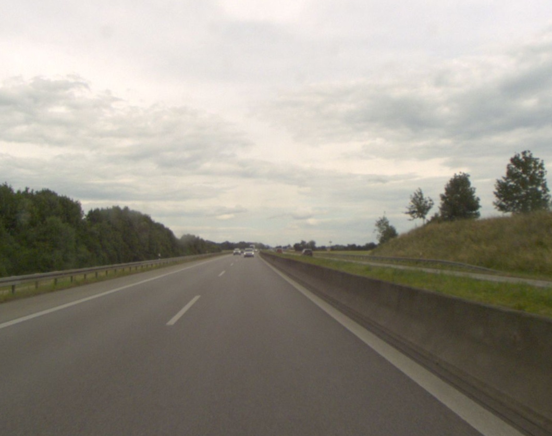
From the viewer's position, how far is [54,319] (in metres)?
11.4

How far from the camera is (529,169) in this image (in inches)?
2123

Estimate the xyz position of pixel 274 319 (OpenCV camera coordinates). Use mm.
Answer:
(-88, 2315, 10625)

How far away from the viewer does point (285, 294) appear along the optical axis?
1621cm

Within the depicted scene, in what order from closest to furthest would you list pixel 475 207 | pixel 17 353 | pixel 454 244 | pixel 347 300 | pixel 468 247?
pixel 17 353, pixel 347 300, pixel 468 247, pixel 454 244, pixel 475 207

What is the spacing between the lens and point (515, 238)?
39893 millimetres

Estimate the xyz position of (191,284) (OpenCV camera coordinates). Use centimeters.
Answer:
(-402, 313, 2160)

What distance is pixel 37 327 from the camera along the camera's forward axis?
33.4ft

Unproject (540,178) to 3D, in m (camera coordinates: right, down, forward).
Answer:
(27.00, -3.83, 51.60)

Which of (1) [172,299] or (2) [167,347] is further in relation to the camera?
(1) [172,299]

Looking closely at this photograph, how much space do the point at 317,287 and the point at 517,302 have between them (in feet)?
33.3

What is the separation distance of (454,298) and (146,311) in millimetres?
8117

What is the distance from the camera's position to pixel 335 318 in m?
10.6

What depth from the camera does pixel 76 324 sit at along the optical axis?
10555 millimetres

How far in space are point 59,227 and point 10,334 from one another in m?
73.3

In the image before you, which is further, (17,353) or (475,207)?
(475,207)

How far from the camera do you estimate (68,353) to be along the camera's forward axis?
294 inches

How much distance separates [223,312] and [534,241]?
3269cm

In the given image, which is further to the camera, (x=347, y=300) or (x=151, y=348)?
(x=347, y=300)

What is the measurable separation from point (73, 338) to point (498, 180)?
174 feet

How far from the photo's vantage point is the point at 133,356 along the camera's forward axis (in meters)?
7.27

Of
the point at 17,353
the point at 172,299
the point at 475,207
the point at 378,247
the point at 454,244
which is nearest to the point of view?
the point at 17,353

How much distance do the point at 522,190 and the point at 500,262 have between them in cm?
1709
